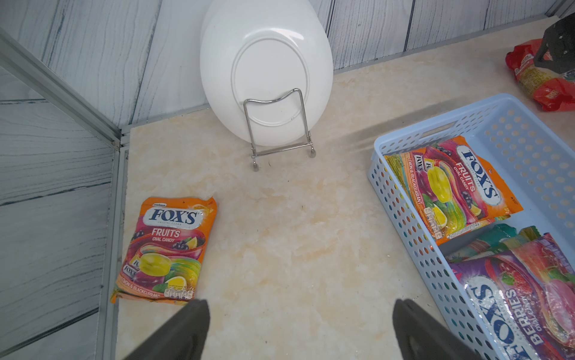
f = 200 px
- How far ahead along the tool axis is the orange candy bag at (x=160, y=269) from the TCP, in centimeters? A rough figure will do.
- 16 centimeters
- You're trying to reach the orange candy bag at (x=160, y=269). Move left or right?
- left
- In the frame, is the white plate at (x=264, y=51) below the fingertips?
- no
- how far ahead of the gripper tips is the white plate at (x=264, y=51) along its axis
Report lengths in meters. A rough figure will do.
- 0.25 meters
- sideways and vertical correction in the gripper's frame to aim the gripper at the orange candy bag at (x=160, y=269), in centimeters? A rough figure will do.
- left: 20 centimeters, down: 14 centimeters
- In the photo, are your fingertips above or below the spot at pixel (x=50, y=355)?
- above
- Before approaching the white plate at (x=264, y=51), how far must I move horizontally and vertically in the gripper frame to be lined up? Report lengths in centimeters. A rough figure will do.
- left: 4 centimeters, up: 12 centimeters
